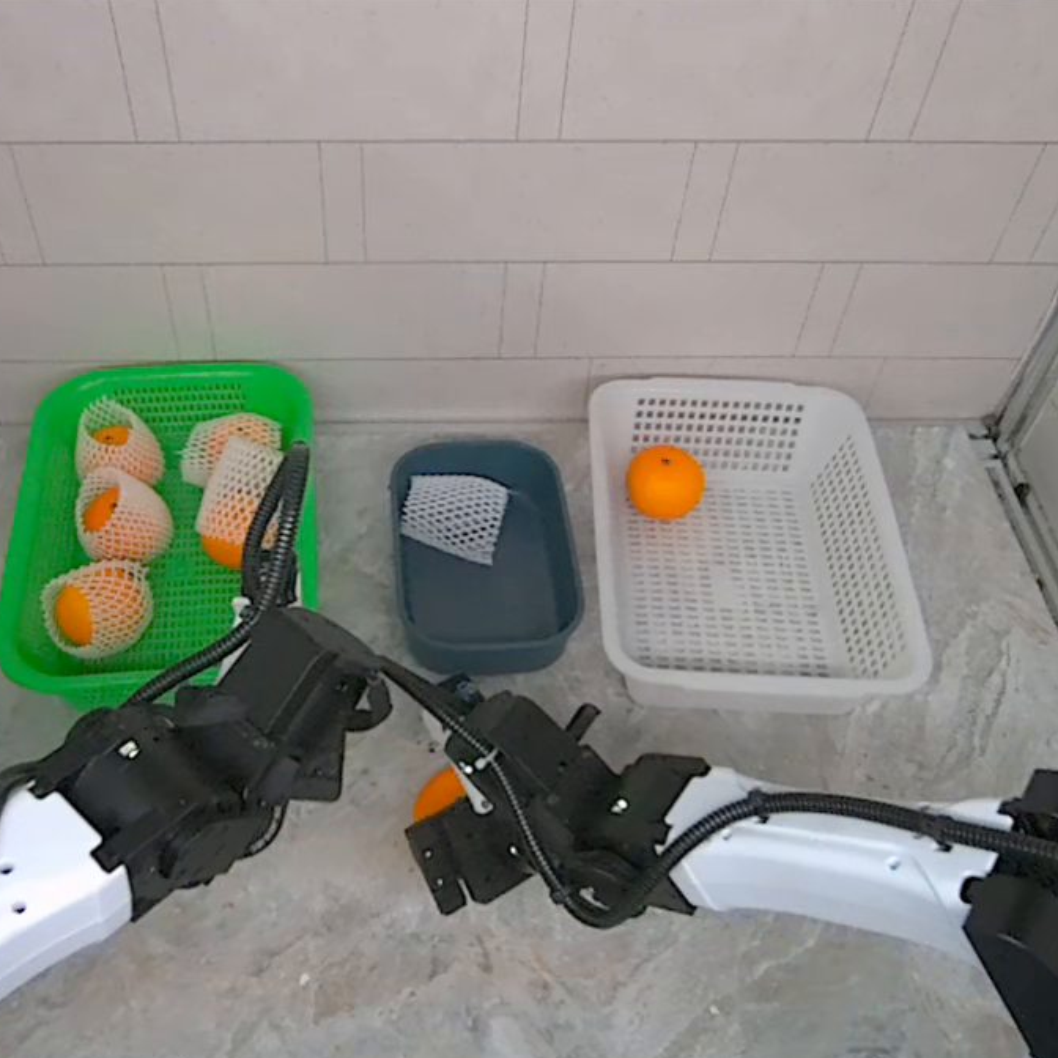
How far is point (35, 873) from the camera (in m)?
0.478
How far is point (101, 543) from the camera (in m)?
1.054
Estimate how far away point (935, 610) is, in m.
1.084
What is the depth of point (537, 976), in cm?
86.7
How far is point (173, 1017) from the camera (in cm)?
84.2
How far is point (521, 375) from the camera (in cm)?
121.3
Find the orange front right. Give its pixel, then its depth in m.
(665, 482), 1.122 m
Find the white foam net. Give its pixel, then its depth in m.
(458, 514), 1.088 m
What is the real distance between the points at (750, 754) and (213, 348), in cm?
65.2
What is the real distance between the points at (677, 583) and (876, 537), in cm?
18.0
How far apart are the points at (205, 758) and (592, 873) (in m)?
0.234
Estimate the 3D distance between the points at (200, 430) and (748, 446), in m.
0.545
